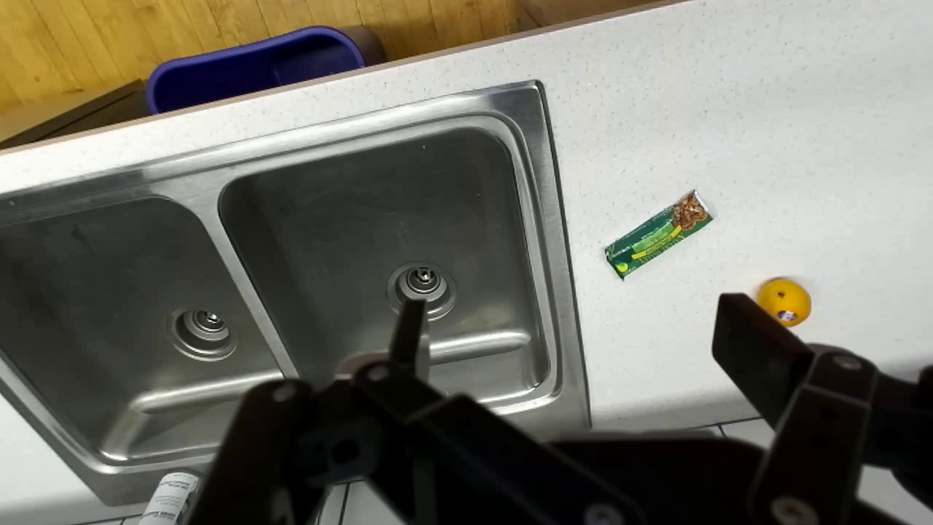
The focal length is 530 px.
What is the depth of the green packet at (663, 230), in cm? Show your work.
True size ≈ 13.0 cm
Edge pixels: (611, 265), (703, 205)
Size in pixels = sqrt((703 - 611)^2 + (265 - 205)^2) = 110 px
Distance = focal length * true size / size in pixels = 530 * 13.0 / 110 = 62.6 cm
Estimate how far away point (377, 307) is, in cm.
87.0
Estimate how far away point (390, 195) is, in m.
0.765
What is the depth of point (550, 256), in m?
0.669
